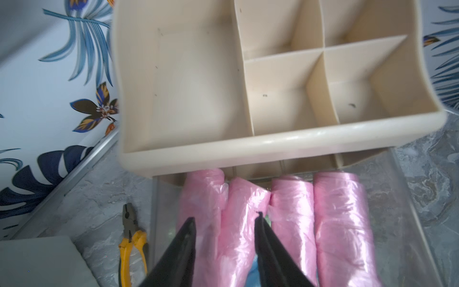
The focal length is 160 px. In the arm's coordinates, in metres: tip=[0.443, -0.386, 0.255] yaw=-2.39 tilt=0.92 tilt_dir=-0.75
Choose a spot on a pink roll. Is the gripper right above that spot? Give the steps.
Pink roll: at (346, 262)
Where the gripper would land: (231, 224)
Offset right in the picture ~ 0.085 m
Offset up in the picture ~ -0.025 m
Picture right, in the arm's axes = (cos(yaw), sin(yaw)) = (cos(-2.39), sin(-2.39)) = (-0.731, -0.683)
Picture up, in the arm's axes = (-sin(yaw), cos(yaw)) = (0.683, -0.731)
Move = offset right * picture right + offset up * picture up = 0.085 * (-0.731, -0.683) + (-0.025) * (0.683, -0.731) = (-0.079, -0.040) m
New position = tip + move = (0.443, -0.386) + (-0.079, -0.040) = (0.364, -0.426) m
Length of the move = sqrt((-0.079)**2 + (-0.040)**2) = 0.089 m
Lined up (within 0.02 m)? 0.089 >= 0.02, so no
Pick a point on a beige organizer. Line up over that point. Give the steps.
Beige organizer: at (255, 85)
Where the gripper would land: (231, 224)
Offset right in the picture ~ 0.025 m
Offset up in the picture ~ 0.091 m
Picture right, in the arm's axes = (cos(yaw), sin(yaw)) = (cos(-2.39), sin(-2.39)) = (-0.731, -0.683)
Picture up, in the arm's axes = (-sin(yaw), cos(yaw)) = (0.683, -0.731)
Move = offset right * picture right + offset up * picture up = 0.025 * (-0.731, -0.683) + 0.091 * (0.683, -0.731) = (0.044, -0.084) m
New position = tip + move = (0.443, -0.386) + (0.044, -0.084) = (0.487, -0.470) m
Length of the move = sqrt(0.044**2 + (-0.084)**2) = 0.095 m
Lined up already (within 0.02 m)? 0.095 >= 0.02, so no
